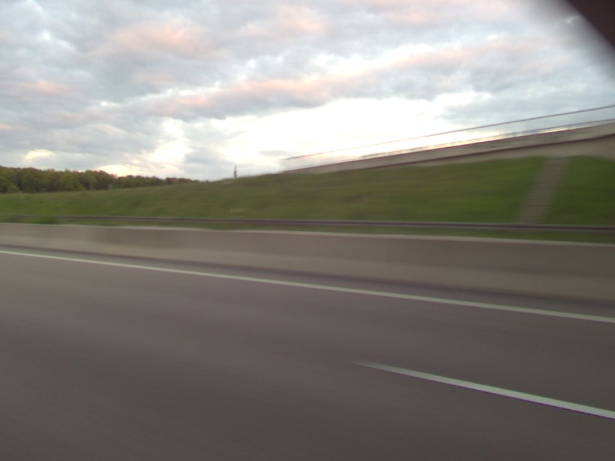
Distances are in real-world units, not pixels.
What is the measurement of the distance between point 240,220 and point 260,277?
32.4 m

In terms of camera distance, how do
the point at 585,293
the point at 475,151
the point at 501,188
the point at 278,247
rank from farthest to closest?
the point at 475,151 > the point at 501,188 > the point at 278,247 > the point at 585,293

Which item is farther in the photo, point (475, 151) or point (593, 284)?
point (475, 151)

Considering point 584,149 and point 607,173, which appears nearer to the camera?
point 607,173

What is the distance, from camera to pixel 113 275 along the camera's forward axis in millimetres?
12413

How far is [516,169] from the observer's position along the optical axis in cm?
3575

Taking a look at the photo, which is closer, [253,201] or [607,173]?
[607,173]

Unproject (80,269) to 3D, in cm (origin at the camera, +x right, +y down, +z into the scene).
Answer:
(-528, 89, 1346)

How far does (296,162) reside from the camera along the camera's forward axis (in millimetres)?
48728

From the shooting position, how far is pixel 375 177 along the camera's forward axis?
42.0 meters

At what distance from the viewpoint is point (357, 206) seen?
130 ft

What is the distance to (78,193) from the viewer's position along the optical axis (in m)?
68.0

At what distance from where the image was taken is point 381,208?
38.2 metres

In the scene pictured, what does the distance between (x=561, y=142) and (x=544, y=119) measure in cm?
180

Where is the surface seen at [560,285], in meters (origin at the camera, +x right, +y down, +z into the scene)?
(3.79, 0.78, 9.12)

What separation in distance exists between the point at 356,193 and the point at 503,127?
10419 millimetres

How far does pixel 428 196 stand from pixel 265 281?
27285 mm

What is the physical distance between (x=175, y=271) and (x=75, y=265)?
3445mm

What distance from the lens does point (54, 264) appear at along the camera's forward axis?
1502 cm

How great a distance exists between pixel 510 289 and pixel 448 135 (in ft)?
107

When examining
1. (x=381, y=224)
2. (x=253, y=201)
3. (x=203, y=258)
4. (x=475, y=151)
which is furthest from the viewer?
(x=253, y=201)

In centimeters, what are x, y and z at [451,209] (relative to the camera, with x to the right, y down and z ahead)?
(838, -123, 3486)

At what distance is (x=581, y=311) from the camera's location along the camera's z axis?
27.1ft
